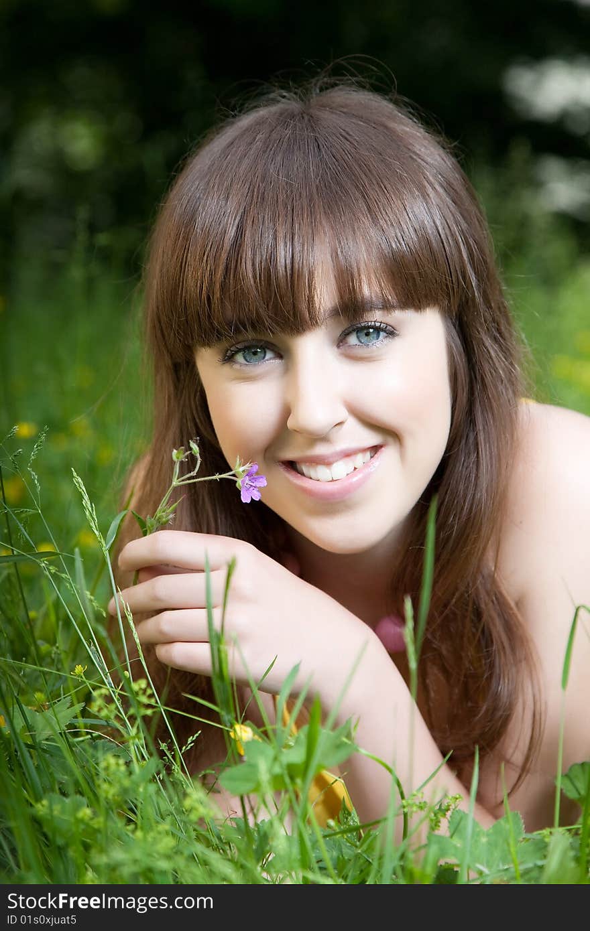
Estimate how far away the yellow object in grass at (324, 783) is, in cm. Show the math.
Edge pixels: (288, 701), (331, 821)
True span ≈ 7.8 cm
Span in pixels = √((331 - 288)² + (821 - 701)²) = 127 px
Focal length ≈ 2220 px
Distance = focal length × true span / span in pixels = 2220 × 7.8 / 127 = 136.3 cm
